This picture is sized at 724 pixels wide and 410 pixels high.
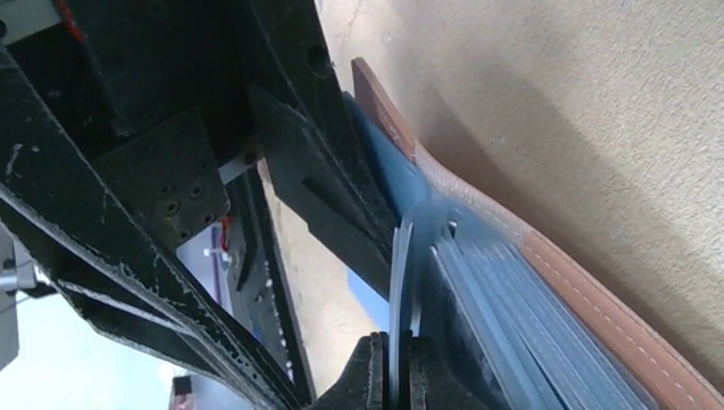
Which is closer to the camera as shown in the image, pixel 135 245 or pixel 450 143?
pixel 135 245

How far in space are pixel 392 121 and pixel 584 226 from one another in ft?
0.21

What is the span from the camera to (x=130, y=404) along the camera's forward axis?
251.5cm

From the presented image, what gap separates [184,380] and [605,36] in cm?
87.5

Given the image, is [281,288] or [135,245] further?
[281,288]

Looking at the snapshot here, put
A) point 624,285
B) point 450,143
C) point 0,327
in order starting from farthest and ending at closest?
point 0,327
point 450,143
point 624,285

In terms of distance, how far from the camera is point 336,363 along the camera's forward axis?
0.32 m

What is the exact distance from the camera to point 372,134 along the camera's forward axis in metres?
0.18

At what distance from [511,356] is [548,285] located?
0.02 meters

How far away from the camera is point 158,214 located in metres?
0.18

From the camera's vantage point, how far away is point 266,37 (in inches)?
6.19

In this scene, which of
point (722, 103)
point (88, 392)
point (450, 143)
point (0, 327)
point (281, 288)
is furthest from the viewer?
point (88, 392)

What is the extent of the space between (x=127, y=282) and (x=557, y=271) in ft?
0.33

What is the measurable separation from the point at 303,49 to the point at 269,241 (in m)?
0.30

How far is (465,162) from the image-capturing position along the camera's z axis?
0.645ft

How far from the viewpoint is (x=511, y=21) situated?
171 mm

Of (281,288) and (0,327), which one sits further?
(0,327)

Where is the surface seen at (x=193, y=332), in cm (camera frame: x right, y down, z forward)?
(-4.3, 3.3, 15.0)

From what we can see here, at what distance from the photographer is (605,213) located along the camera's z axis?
0.455 ft

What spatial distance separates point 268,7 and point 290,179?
5.8 cm

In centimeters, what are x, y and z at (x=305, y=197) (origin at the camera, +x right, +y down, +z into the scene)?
(-1.8, -0.2, 19.1)

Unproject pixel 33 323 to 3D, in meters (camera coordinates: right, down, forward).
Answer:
(-1.399, 0.508, 2.544)

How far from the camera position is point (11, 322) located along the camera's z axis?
4.447 ft
